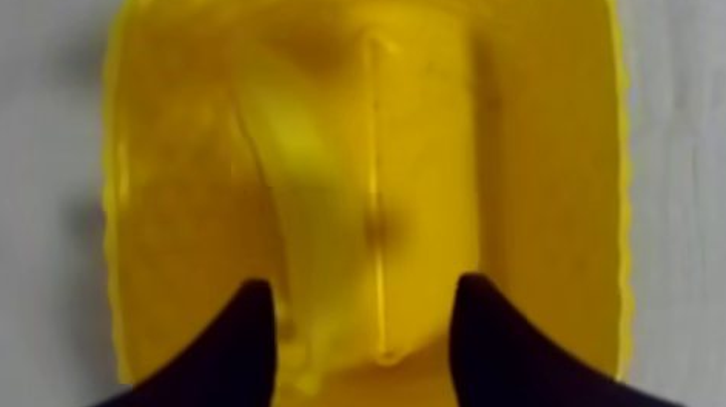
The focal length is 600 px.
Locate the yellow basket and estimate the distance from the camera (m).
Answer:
(547, 122), 0.247 m

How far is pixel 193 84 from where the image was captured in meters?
0.26

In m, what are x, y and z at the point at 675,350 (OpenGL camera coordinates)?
(0.175, -0.084, -0.294)

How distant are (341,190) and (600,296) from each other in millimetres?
152

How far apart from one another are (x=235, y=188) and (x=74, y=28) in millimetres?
165

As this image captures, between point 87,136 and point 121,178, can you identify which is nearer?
point 121,178

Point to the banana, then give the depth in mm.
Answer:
(305, 185), 307 mm

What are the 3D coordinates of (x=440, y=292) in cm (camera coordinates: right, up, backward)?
(4.1, -4.7, -31.2)

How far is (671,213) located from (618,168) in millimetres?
136

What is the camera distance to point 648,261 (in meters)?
0.30

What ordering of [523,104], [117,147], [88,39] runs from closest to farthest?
[117,147] → [523,104] → [88,39]

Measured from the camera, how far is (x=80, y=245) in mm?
343

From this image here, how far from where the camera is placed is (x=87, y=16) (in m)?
0.34

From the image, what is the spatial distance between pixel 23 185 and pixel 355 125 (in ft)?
0.74

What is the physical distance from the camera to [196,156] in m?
0.27

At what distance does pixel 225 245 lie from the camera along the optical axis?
28.7cm

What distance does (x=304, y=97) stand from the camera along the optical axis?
305 millimetres

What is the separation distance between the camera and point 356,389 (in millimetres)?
310
